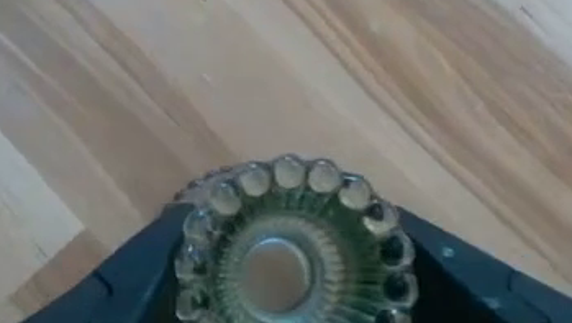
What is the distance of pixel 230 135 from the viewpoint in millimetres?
186

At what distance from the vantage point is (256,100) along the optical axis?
0.191m

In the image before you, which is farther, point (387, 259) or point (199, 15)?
point (199, 15)

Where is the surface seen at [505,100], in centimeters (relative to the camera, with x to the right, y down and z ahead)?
(8.2, -2.3, 20.5)

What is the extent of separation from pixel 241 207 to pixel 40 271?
10.5cm

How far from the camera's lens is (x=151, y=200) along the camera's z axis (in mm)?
178

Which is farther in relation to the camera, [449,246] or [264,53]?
[264,53]

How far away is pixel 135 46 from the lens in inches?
7.42

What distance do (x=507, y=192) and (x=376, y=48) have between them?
7.0 centimetres

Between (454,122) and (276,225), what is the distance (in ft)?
0.399

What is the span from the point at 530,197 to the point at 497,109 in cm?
3.4

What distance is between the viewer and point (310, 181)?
0.095m

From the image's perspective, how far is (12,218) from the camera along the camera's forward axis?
17.0 cm

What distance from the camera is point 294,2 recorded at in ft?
0.661

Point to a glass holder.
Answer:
[286, 268]

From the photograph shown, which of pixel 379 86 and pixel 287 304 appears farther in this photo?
pixel 379 86

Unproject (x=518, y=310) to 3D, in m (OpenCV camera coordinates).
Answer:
(0.028, 0.018, 0.067)

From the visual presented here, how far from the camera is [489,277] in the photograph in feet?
0.249
